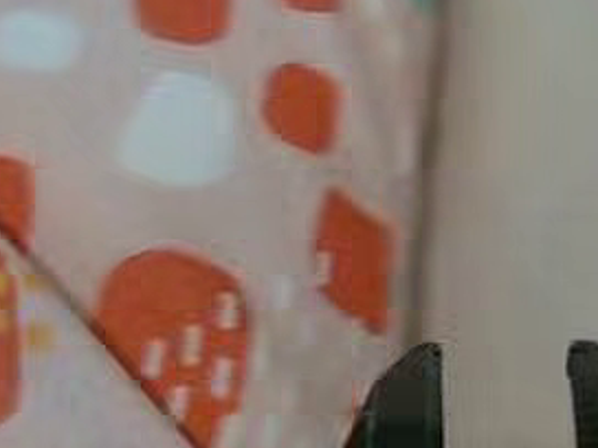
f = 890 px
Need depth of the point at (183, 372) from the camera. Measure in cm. 16.2
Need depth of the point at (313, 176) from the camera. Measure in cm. 20.3
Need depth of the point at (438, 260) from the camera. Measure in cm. 22.1
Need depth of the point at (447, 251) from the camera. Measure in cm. 22.1
